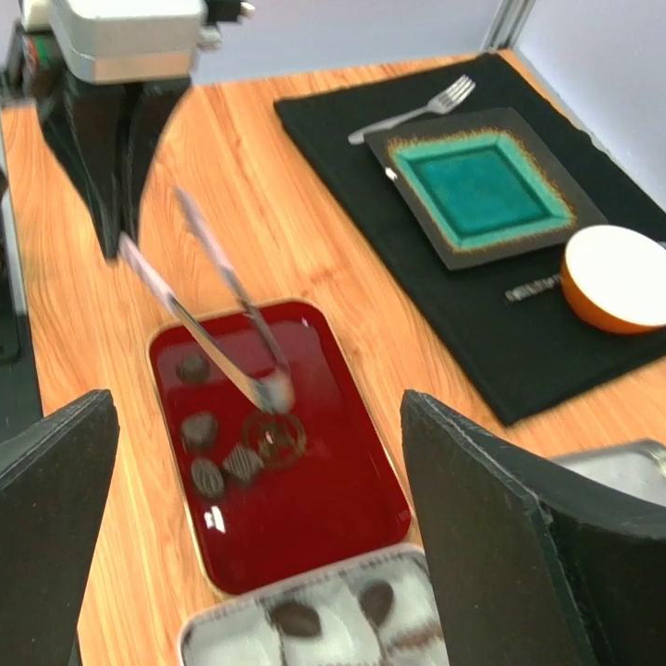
- To reach the red tray located at <320, 511>, does the round chocolate located at <205, 473> need to go left or right, judging by the image?
A: left
B: right
- B
- Based on the image, should the gripper go left or right to approach the dark oval chocolate located at <295, 621>?
A: right
B: left
- A
- Compared to the round chocolate located at <205, 473>, is the dark oval chocolate located at <295, 621> down or up on screen?
A: down
B: up
- A
- After a forward step of 6.1 centimeters, would the gripper's fingertips sit beyond the red tray located at <320, 511>?
A: Yes
B: No
- B
- For reaching the red tray located at <320, 511>, does the dark oval chocolate located at <295, 621> go up or down in the picture?
A: down
B: up
- B
